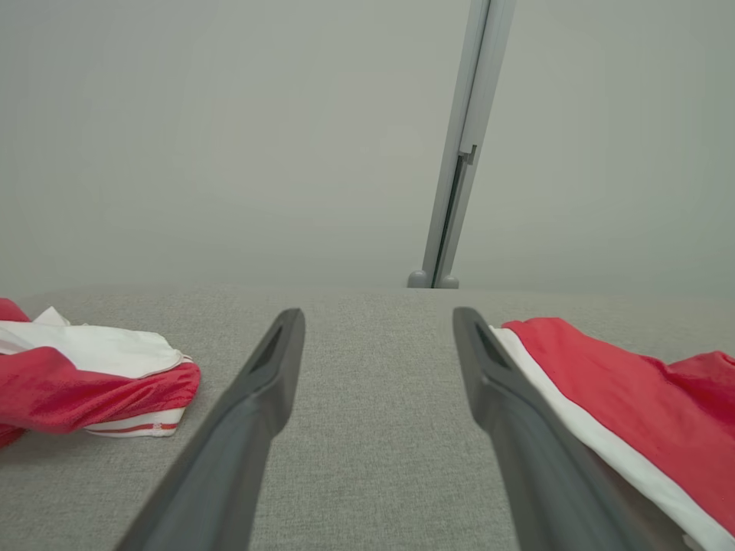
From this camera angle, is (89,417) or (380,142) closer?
(89,417)

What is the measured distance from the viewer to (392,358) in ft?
1.07

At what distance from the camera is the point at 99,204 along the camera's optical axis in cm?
68.6

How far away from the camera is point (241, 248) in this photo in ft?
2.46

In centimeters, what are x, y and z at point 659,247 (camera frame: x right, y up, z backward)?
(66.4, 6.5, -81.3)

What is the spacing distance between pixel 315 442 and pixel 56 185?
70.3 centimetres

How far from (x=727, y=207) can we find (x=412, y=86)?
2.467 ft

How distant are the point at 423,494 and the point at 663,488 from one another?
135 mm

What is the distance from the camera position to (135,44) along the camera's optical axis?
1.910ft

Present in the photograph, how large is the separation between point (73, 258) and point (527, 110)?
88.0 centimetres

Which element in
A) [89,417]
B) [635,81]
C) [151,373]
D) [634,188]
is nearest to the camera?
[89,417]

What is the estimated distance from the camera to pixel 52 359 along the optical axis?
0.21 metres

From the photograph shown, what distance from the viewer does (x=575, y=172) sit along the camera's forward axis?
2.361 feet

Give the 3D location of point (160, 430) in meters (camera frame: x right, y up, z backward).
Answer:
(-0.133, -0.100, -0.242)

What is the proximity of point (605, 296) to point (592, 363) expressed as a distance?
27.7cm

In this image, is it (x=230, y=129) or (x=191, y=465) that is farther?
(x=230, y=129)

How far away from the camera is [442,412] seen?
0.27 m

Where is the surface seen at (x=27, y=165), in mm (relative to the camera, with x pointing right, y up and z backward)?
(-567, 183, -643)

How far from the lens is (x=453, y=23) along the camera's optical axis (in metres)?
0.61

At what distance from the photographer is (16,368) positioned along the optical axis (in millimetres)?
197

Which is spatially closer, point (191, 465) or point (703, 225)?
point (191, 465)

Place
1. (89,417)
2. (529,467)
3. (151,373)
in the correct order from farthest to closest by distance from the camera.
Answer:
(151,373) → (89,417) → (529,467)

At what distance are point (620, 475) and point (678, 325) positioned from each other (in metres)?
0.32
